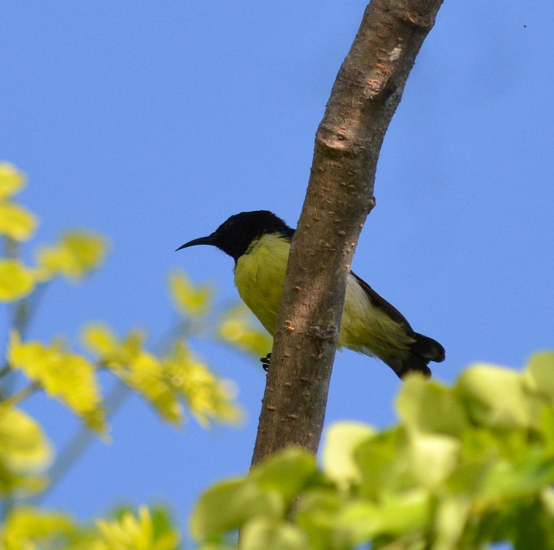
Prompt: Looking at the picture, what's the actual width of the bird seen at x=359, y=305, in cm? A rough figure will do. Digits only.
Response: 4

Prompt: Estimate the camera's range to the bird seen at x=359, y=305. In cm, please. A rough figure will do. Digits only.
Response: 40

